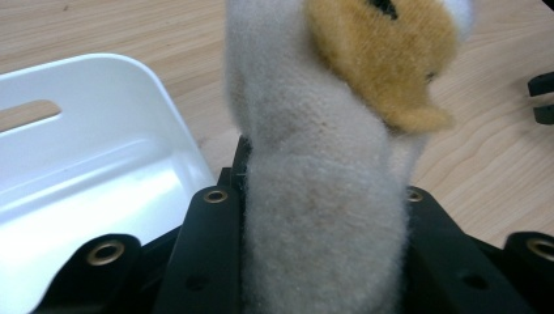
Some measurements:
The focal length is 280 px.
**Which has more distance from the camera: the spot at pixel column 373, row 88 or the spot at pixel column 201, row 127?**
My answer is the spot at pixel column 201, row 127.

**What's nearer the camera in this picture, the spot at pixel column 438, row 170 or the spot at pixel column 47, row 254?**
The spot at pixel column 47, row 254 is closer.

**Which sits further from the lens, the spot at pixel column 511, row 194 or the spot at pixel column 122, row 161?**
That would be the spot at pixel column 511, row 194.

